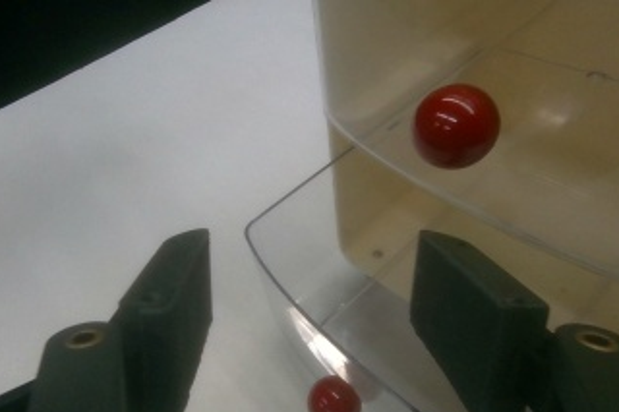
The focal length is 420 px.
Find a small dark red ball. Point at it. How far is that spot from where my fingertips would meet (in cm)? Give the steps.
Where the fingertips would meet: at (307, 256), depth ≈ 11.2 cm
Small dark red ball: at (455, 128), depth ≈ 8.4 cm
Ahead = object depth - fingertip depth = 8.4 - 11.2 = -2.8 cm
Right of the fingertips ≈ 2.8 cm
Down from the fingertips ≈ -2.7 cm
Total distance = √(ahead² + right² + down²) = √((-2.8)² + 2.8² + (-2.7)²) = 4.8 cm
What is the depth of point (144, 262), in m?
0.265
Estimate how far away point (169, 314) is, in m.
0.067
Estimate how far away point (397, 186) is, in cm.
21.9
